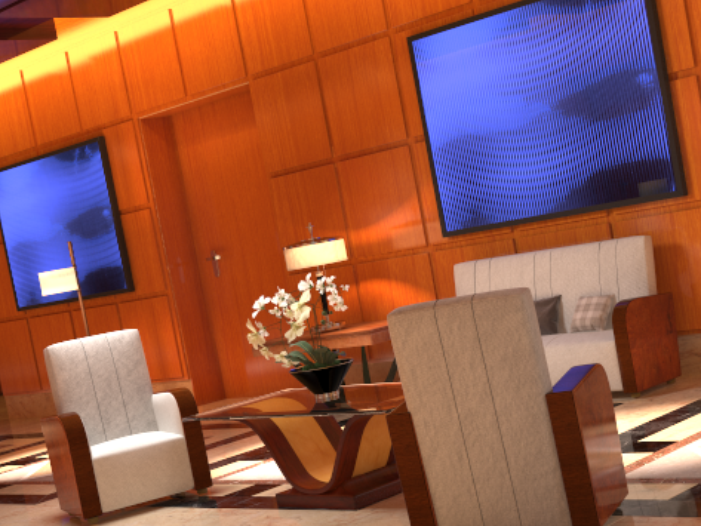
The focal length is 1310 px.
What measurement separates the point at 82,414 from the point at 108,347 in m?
0.41

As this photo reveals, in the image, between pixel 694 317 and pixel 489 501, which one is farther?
pixel 694 317

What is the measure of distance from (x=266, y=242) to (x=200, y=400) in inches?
65.2

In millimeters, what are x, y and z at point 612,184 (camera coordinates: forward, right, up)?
(8427, 1688, 504)

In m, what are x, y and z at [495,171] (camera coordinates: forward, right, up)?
(9.07, 1.00, 0.63)

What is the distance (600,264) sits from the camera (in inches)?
326

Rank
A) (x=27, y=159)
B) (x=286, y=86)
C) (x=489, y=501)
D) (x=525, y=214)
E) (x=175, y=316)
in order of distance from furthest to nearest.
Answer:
1. (x=27, y=159)
2. (x=175, y=316)
3. (x=286, y=86)
4. (x=525, y=214)
5. (x=489, y=501)

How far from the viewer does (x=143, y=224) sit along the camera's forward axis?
39.5ft

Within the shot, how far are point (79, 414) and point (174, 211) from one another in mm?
4851

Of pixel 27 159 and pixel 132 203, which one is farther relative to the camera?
pixel 27 159

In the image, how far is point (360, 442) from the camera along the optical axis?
6.17 meters

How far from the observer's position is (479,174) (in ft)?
30.1

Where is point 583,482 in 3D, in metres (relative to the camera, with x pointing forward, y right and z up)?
(4.68, 0.84, -0.79)

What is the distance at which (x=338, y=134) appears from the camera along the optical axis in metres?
10.1

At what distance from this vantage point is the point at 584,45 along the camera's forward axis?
8.44 meters

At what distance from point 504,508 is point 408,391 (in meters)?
0.57

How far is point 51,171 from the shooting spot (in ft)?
42.1

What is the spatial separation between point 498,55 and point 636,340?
7.58ft

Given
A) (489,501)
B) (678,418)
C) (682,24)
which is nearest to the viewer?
(489,501)

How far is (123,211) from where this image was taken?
12.2m

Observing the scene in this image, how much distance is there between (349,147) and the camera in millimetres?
10087

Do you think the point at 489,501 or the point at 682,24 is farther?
the point at 682,24

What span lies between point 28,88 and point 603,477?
942 centimetres
